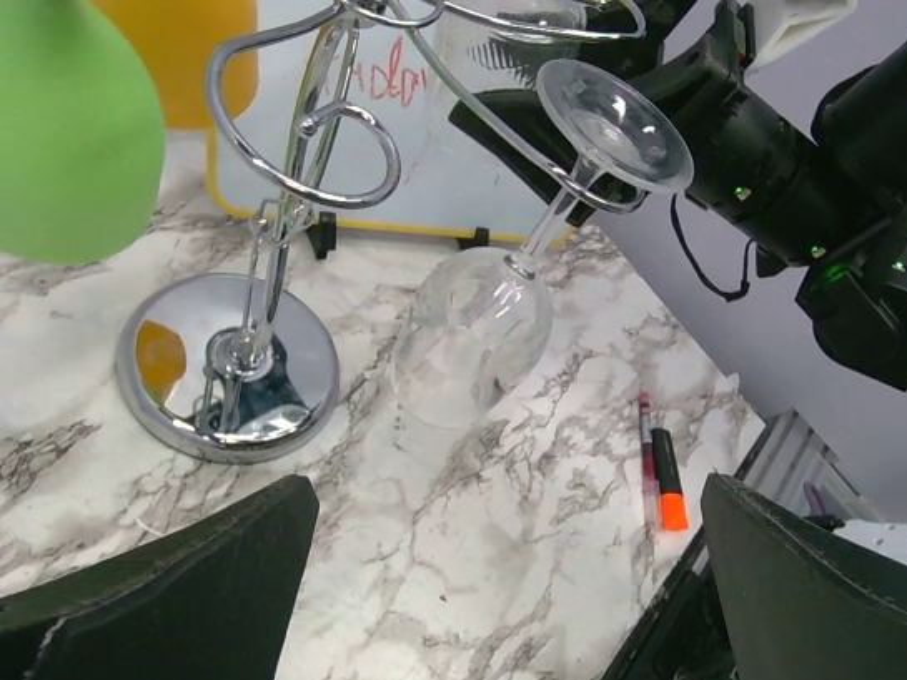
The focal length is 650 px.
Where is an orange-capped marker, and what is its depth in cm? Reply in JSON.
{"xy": [671, 494], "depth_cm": 63.4}
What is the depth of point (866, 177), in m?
0.31
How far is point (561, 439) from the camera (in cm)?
61.0
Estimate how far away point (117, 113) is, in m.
0.23
